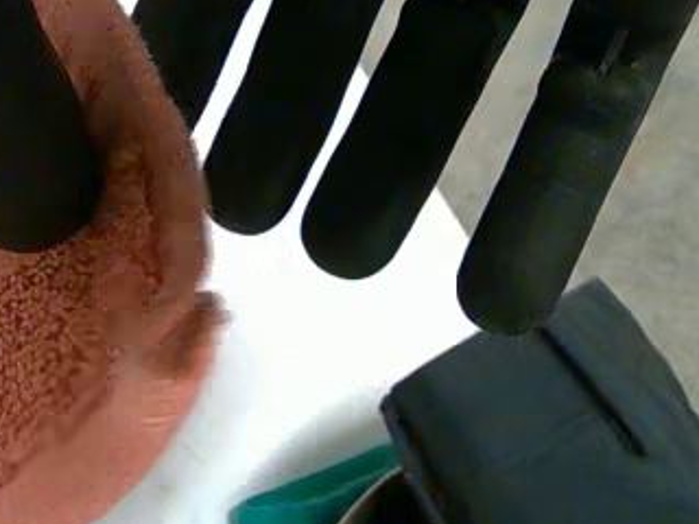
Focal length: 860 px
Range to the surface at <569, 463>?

9.5 inches.

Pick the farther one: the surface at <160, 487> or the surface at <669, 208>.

The surface at <669, 208>.

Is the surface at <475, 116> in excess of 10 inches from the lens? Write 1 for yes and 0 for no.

1

